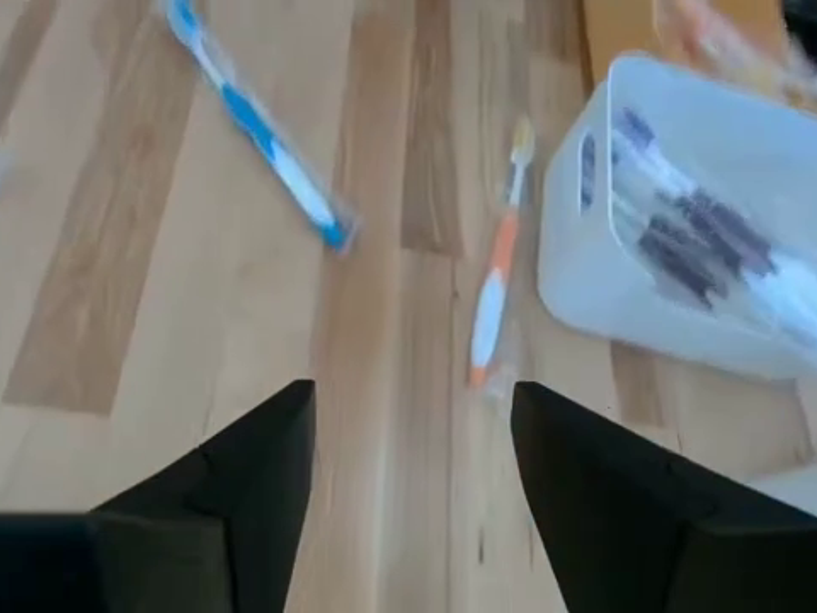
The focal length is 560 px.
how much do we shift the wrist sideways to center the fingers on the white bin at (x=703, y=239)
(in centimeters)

18cm to the right or so.

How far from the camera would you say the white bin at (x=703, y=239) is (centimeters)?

Looks like 31cm.

